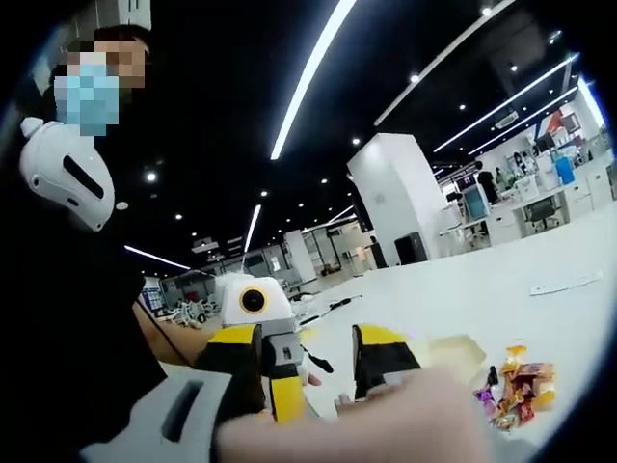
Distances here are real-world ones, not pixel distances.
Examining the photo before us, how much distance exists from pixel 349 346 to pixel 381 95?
2.98m

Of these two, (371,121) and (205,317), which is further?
(205,317)

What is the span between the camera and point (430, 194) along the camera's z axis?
287.5cm

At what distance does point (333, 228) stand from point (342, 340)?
5289mm

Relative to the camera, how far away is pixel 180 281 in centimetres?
561.7

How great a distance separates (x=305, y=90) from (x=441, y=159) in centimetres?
531.6

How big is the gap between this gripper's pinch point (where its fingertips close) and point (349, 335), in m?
0.67

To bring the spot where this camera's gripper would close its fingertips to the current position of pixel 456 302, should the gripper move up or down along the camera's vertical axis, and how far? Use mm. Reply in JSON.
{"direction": "down", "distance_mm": 174}

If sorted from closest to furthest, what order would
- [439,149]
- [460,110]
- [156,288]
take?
[460,110] < [439,149] < [156,288]

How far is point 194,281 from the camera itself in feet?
18.86

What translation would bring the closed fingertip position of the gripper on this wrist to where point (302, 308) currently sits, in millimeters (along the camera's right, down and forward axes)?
(-37, 407, 1117)

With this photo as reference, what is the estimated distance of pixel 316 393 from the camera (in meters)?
0.40

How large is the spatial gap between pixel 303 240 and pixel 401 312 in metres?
5.23

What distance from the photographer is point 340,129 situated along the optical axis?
2844 mm

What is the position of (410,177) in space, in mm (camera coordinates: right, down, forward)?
(1628, -922, 2802)

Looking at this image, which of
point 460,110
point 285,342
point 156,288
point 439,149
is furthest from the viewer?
point 156,288

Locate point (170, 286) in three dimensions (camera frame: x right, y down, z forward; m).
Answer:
(-4.471, 1.681, 5.454)

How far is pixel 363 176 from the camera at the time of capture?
11.197 ft

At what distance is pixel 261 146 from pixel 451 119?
3.95 metres

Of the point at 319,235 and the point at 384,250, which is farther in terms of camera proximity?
the point at 319,235

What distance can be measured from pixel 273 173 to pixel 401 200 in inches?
88.04

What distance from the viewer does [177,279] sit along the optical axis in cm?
560.1

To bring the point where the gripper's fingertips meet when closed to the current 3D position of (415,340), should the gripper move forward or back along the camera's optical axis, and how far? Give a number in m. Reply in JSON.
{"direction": "forward", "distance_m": 0.331}

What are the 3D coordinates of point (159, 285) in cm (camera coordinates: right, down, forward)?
(-488.2, 163.9, 534.7)

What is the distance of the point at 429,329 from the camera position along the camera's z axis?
18.88 inches

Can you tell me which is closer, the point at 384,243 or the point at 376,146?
the point at 376,146

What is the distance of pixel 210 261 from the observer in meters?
5.62
